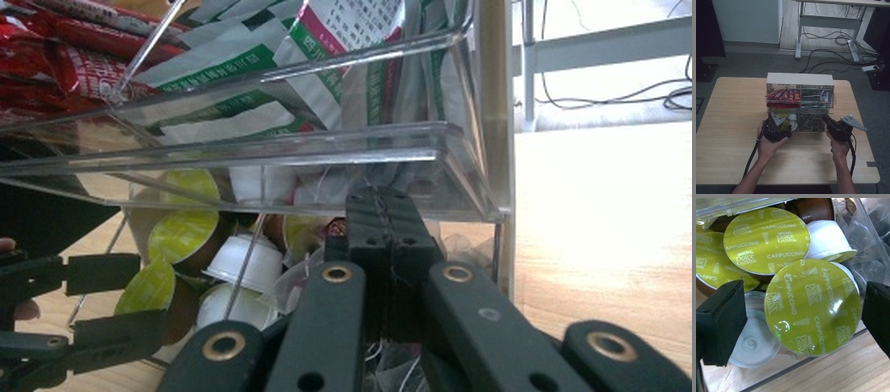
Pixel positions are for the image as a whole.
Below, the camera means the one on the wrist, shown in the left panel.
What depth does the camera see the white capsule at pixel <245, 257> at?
19.7cm
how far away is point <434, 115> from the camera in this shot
12.3cm
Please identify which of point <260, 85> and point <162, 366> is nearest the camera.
point <260, 85>
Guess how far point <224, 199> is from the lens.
20.1cm
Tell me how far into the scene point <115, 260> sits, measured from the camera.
23.5cm
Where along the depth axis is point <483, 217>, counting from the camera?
13.6cm
